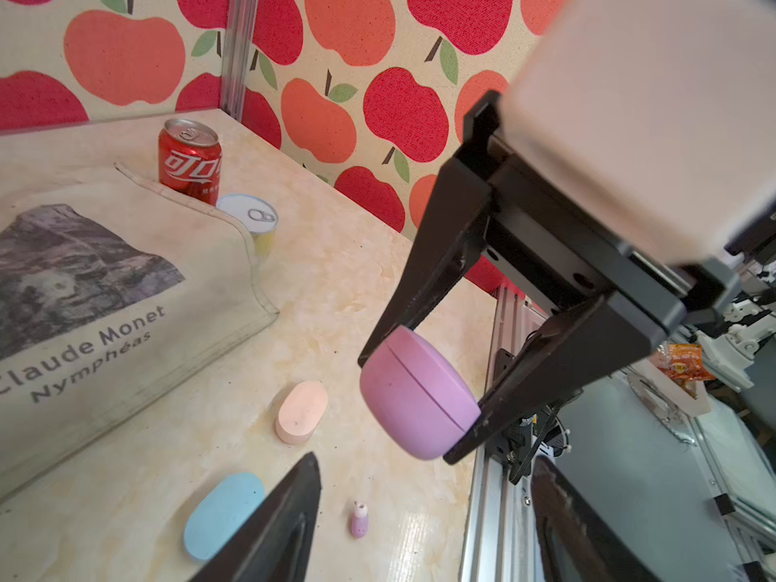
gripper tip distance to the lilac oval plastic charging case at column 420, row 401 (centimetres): 1.8
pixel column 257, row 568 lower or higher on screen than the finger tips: lower
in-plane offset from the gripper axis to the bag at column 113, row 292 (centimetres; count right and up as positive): -26.0, -3.9
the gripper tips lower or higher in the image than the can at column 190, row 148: lower
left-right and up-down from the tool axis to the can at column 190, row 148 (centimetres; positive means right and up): -27.7, 4.9
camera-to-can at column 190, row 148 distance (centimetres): 38.5
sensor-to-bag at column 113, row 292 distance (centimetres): 27.1
